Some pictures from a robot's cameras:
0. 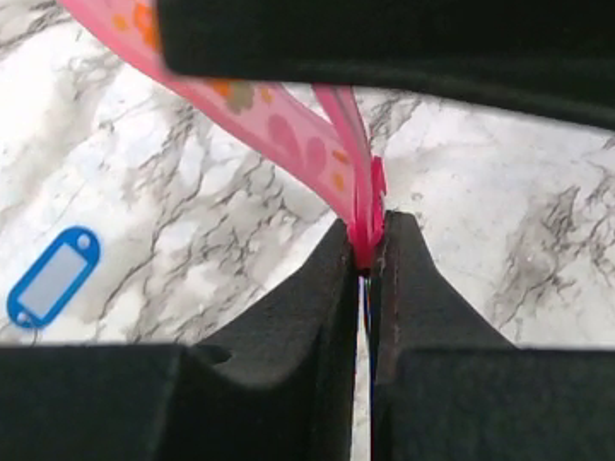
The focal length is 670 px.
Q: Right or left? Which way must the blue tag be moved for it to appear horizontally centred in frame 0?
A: right
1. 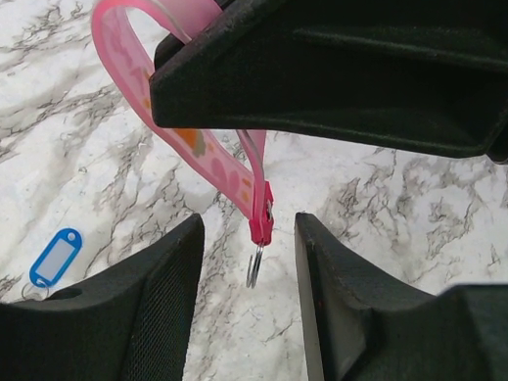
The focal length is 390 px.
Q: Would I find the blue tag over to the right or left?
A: left
